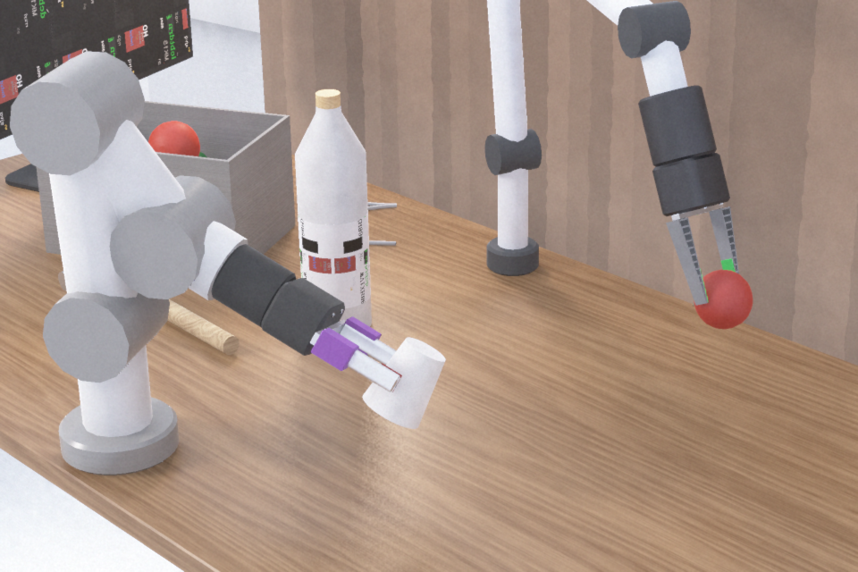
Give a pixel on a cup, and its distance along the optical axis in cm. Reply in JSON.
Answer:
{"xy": [410, 385], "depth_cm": 179.0}

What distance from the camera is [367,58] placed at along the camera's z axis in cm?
294.7

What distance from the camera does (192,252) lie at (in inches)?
70.74

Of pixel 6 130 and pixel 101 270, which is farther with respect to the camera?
pixel 6 130

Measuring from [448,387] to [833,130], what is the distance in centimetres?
64.1

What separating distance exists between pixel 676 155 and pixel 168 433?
0.63 m

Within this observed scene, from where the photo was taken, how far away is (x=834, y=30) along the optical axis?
2.24 metres

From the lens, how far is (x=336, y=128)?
83.22 inches

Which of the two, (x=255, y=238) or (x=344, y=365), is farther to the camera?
(x=255, y=238)

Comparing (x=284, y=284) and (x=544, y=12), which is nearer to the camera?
(x=284, y=284)

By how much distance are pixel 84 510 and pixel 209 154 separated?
1.16 metres

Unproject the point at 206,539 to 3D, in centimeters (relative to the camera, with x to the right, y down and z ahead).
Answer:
(-22.9, 26.0, 177.9)

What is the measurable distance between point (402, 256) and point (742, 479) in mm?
729

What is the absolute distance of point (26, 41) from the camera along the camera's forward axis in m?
2.60

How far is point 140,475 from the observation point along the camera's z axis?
1.90m

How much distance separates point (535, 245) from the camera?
237.8 centimetres

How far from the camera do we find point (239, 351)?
2.17 m

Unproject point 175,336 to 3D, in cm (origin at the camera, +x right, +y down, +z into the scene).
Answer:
(-32.4, 6.5, 221.7)
